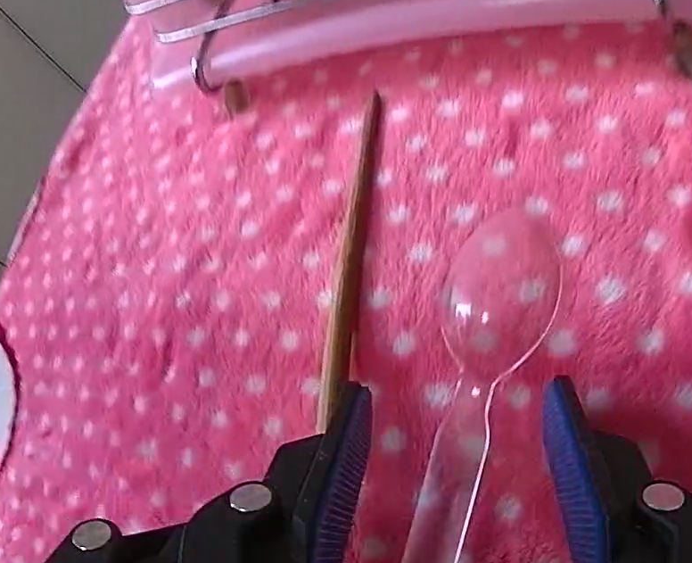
depth to the surface at [144, 254]: 22.7 cm.
estimated depth of the surface at [69, 462]: 20.4 cm.
nearer of the surface at [645, 70] and the surface at [333, 183]: The surface at [645, 70].
